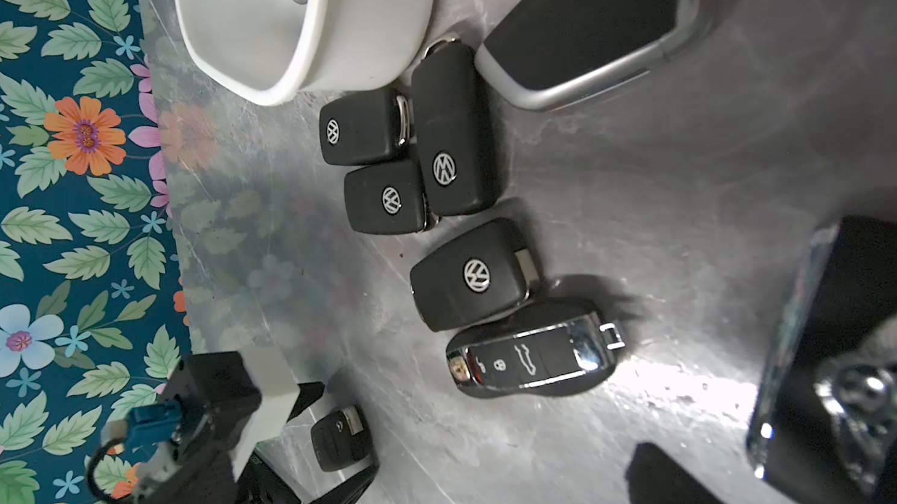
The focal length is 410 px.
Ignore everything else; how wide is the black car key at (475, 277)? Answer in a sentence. Measured across, the black car key at (475, 277) comes to 3.2 centimetres.
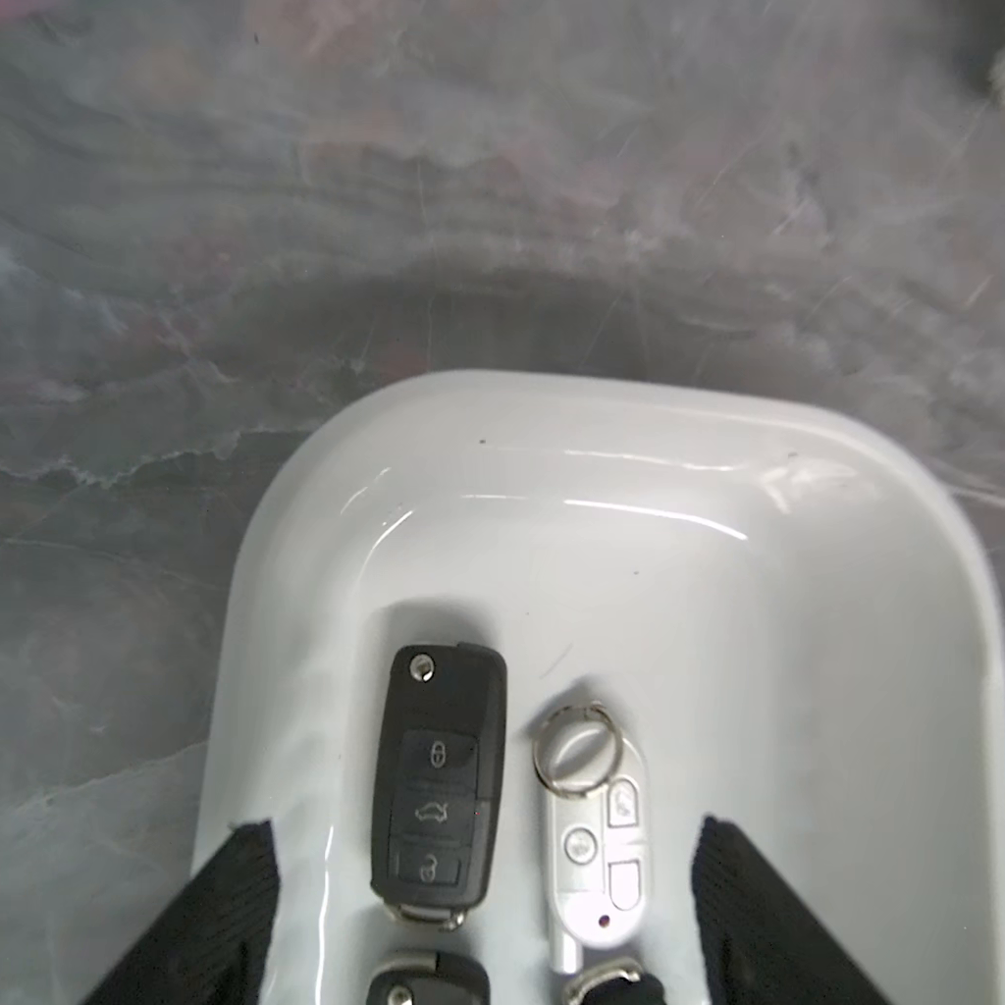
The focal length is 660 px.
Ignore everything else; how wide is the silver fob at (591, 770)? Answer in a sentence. Measured across, the silver fob at (591, 770) comes to 2.9 centimetres.
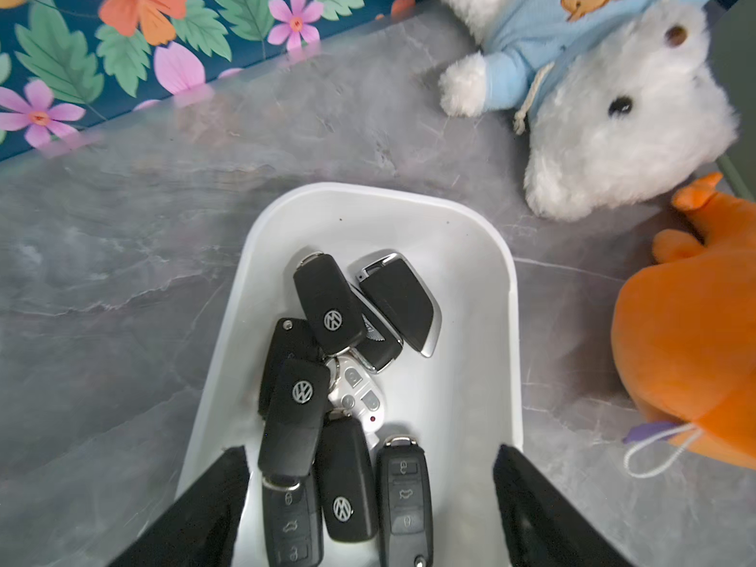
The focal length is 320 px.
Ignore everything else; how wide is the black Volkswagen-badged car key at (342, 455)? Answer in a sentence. Measured across, the black Volkswagen-badged car key at (342, 455) comes to 3.4 centimetres.
